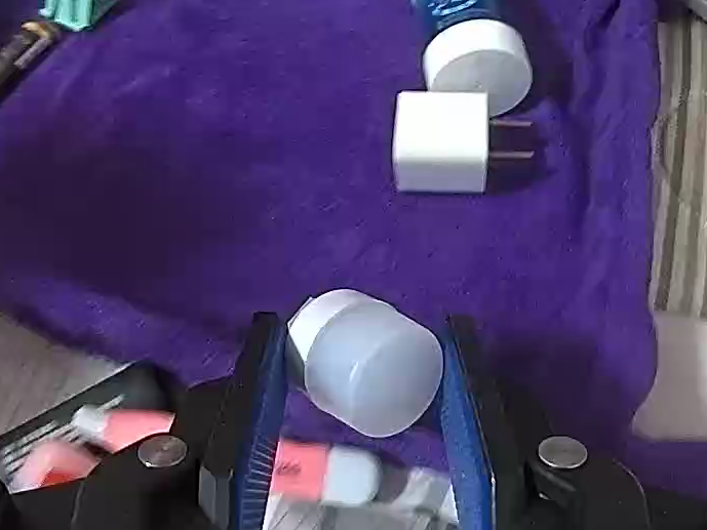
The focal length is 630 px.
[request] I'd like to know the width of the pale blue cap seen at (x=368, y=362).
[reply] 1.2 inches or so.
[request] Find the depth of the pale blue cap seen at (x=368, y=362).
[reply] 4.0 inches.
